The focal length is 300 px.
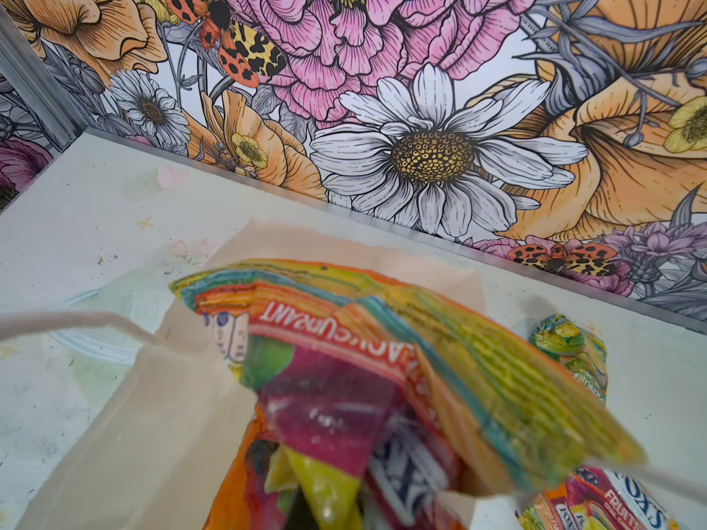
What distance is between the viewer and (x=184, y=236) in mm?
450

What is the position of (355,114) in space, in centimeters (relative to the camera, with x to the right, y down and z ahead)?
(0.1, -17.7, 38.7)

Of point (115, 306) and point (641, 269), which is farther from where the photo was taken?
point (641, 269)

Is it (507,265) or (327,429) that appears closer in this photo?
(327,429)

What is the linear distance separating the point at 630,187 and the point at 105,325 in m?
0.670

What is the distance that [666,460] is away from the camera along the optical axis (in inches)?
15.07

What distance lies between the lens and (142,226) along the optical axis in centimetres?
45.0

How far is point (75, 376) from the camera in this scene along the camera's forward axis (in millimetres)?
344

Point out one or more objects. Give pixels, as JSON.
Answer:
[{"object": "held packet", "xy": [386, 358]}, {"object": "white cord handle", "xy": [65, 321]}]

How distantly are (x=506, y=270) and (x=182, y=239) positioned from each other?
512 millimetres

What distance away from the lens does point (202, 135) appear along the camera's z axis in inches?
19.50

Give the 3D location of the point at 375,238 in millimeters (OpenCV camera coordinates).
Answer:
(34, -37, 487)

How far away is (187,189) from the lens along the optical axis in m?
0.491

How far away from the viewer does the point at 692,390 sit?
432 millimetres

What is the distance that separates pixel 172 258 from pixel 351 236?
0.271m

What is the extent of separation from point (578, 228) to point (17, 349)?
75.3 cm

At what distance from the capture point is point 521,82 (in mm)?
312

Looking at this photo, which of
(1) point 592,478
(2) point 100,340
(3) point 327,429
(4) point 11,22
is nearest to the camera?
(3) point 327,429
